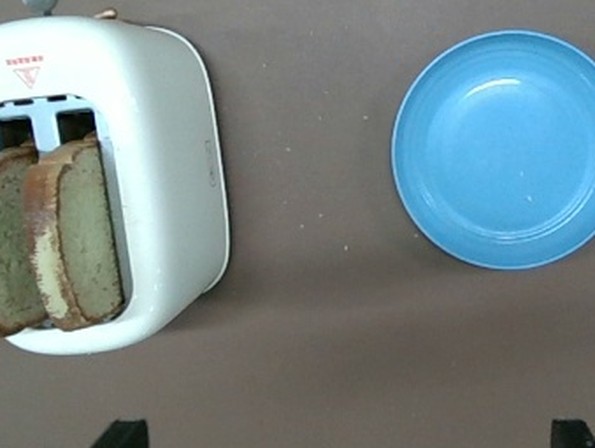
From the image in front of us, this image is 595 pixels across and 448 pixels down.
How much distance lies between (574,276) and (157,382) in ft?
1.279

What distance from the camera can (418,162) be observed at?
56.8 centimetres

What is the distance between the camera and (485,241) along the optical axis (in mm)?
571

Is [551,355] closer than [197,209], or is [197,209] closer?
[197,209]

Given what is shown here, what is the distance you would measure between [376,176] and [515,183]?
119mm

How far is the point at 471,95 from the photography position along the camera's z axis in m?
0.553

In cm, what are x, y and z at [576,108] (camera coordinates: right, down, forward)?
(23.2, -9.6, 53.8)

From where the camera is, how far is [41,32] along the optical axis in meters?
0.446

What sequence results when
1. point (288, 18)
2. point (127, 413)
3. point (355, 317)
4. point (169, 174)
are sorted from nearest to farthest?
point (169, 174) → point (288, 18) → point (355, 317) → point (127, 413)

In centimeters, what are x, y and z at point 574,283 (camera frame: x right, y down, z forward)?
(24.3, 5.3, 57.5)

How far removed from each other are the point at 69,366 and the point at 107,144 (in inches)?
11.57

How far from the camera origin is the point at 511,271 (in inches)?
22.95

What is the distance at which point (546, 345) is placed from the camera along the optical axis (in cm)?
59.0

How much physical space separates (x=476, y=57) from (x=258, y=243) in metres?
0.248

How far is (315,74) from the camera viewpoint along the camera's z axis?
580 mm

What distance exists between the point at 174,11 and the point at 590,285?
432mm

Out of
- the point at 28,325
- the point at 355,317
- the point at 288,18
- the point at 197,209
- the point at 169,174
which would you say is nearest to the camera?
the point at 28,325

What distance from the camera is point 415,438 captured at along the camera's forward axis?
2.055ft

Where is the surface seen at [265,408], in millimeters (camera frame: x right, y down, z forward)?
(-27, 168, 644)

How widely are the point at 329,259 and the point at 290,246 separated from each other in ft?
0.117

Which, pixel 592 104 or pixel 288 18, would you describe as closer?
pixel 592 104

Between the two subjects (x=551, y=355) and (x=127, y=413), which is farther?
(x=127, y=413)

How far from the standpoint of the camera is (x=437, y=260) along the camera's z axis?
1.943ft
